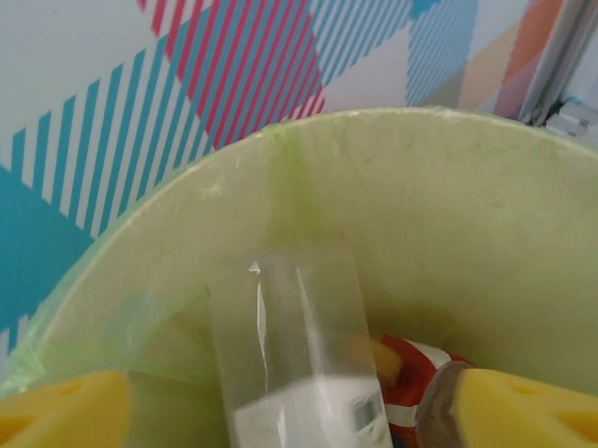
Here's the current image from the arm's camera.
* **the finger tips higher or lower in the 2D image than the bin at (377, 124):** lower
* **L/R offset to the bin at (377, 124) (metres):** 0.040 right
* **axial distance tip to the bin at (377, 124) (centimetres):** 12.2
